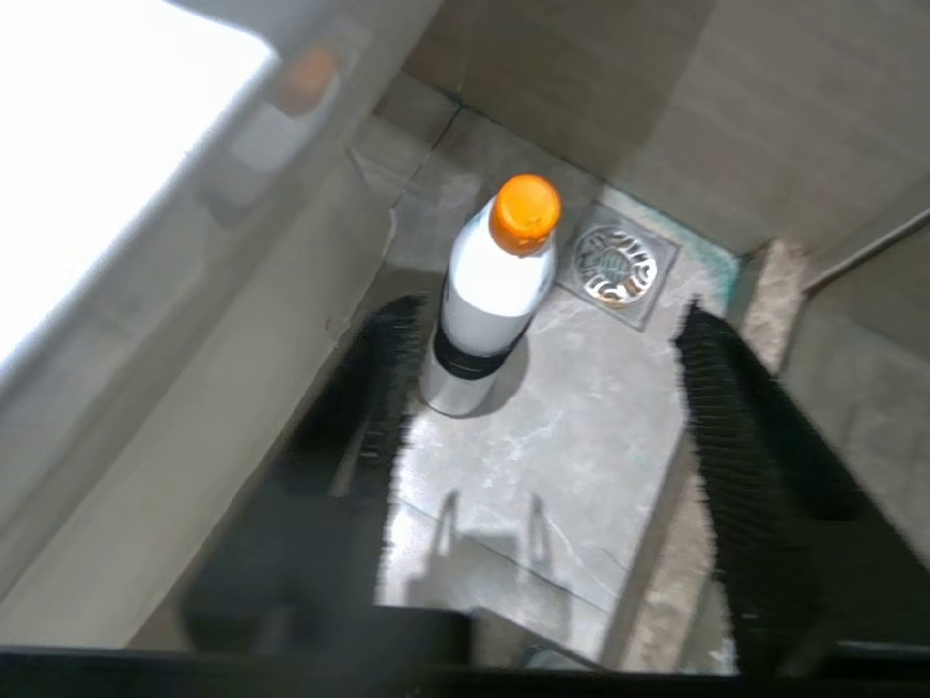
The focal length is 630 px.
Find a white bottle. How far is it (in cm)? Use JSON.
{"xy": [502, 265], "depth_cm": 31.2}
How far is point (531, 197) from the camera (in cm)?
29.5
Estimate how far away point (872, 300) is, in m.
0.549
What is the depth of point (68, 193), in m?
0.112
